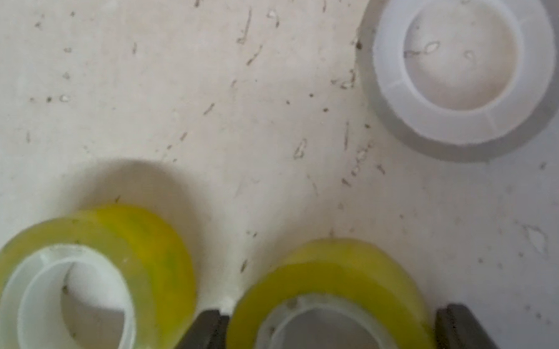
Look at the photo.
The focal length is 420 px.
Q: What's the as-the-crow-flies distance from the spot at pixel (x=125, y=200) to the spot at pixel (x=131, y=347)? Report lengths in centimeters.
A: 3.5
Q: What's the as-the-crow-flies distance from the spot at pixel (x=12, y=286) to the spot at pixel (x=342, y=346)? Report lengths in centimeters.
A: 7.9
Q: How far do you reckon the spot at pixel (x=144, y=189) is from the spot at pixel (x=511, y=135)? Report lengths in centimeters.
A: 9.4
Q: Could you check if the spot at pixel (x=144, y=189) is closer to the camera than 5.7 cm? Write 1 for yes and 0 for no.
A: 0
